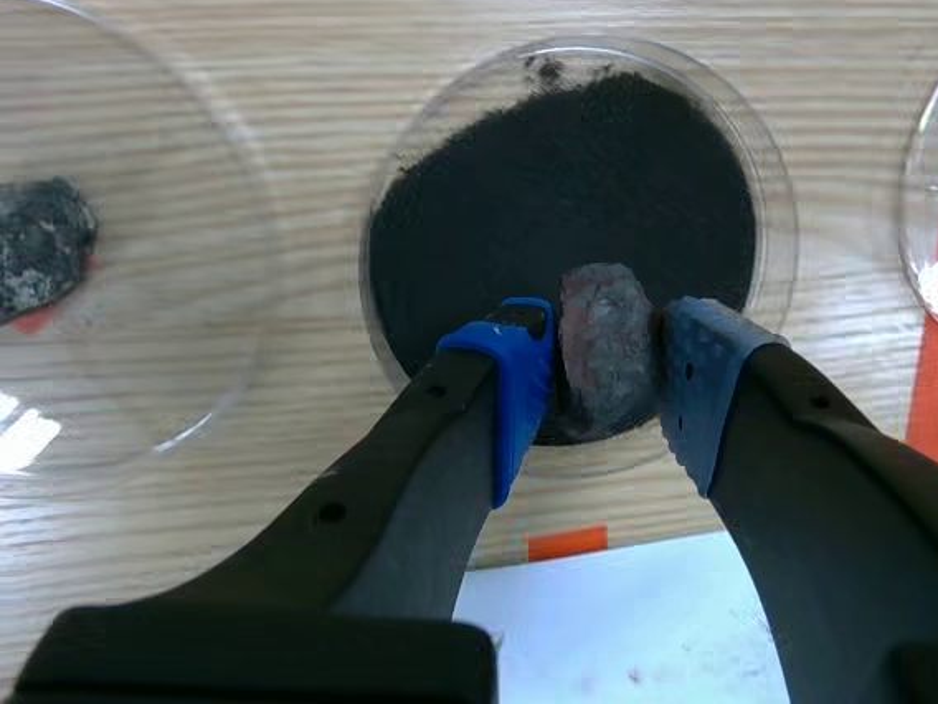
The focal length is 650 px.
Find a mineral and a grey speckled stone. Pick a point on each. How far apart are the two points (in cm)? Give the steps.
Mineral: pixel (606, 329), depth ≈ 13.5 cm
Grey speckled stone: pixel (42, 242), depth ≈ 10.8 cm
Difference across the image ≈ 9.9 cm
Depth difference = 13.5 − 10.8 = 2.7 cm
Straight-line distance = √(difference across the image² + depth difference²) = √(9.9² + 2.7²) = 10.3 cm
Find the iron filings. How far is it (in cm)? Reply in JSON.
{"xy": [562, 177], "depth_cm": 13.8}
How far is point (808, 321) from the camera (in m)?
0.16
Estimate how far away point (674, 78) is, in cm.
13.8
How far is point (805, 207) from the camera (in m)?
0.15
